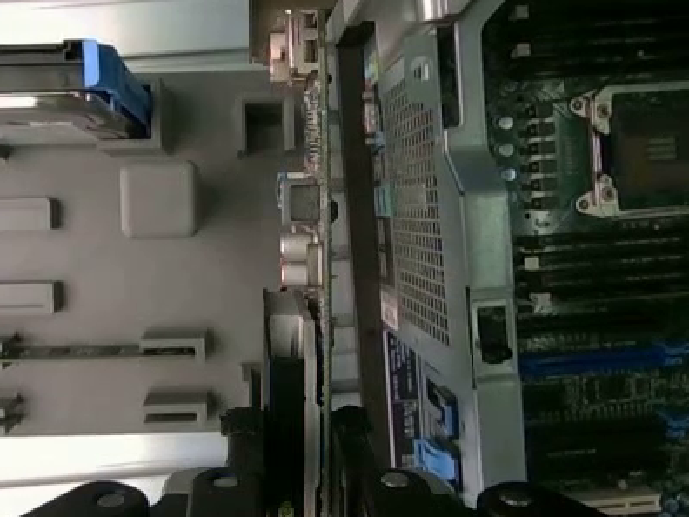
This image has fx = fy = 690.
- Depth estimate for the spot at (587, 98), please. Report lengths in centimeters. Number only.
= 40.0
- Please verify whether the lens is less than 50 cm from the spot at (221, 68).
= yes
- Depth of the spot at (580, 166) minus depth of the spot at (279, 355), in centimeters? Number only.
= 25.7
